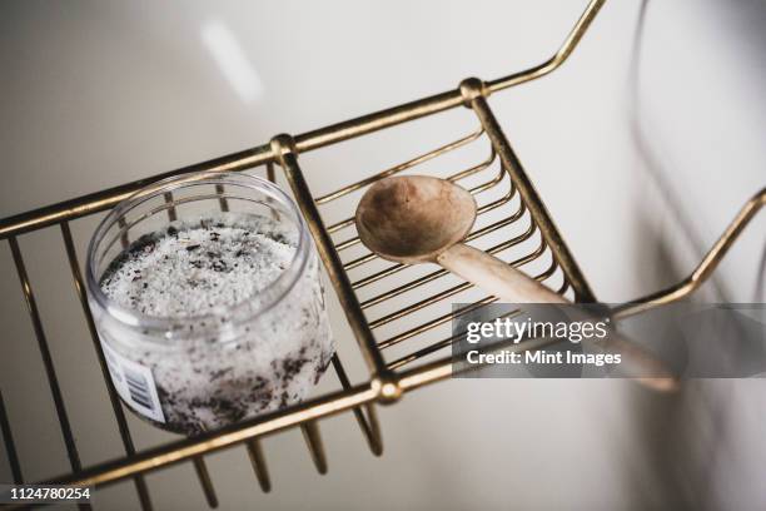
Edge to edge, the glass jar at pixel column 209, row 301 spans eight centimetres.
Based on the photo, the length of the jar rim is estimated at eight centimetres.
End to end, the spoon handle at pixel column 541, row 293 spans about ten centimetres.
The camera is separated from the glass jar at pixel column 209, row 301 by forty-two centimetres.
